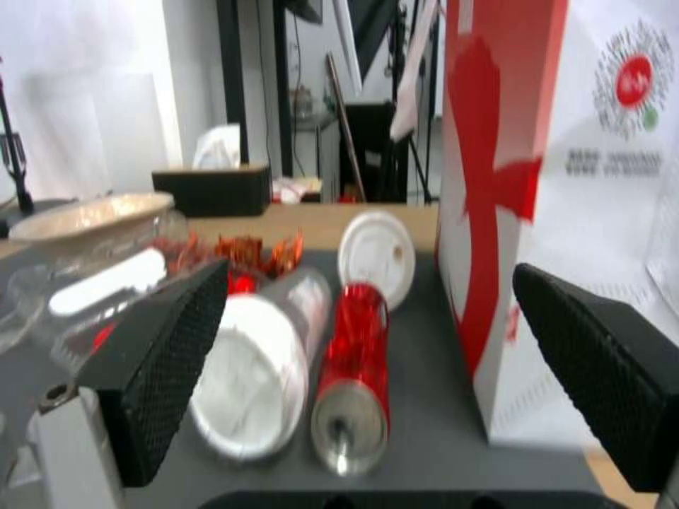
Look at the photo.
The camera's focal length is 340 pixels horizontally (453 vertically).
### Where along the depth axis is the point at (629, 362), counting from the camera?
a. 75 millimeters
b. 43 millimeters
a

### How far is the point at (213, 315) from where the picture was taken?
a. 330 millimeters
b. 155 millimeters
c. 226 millimeters
d. 106 millimeters
d

### Does the point at (351, 178) appear closer to the camera than the point at (167, 483) in this picture?
a. Yes
b. No
b

### How far does the camera sit from the point at (652, 150)?
a. 200 millimeters
b. 130 millimeters
c. 55 millimeters
d. 84 millimeters
a

### Depth reading at the point at (650, 288)?
a. 221 millimeters
b. 112 millimeters
c. 56 millimeters
a

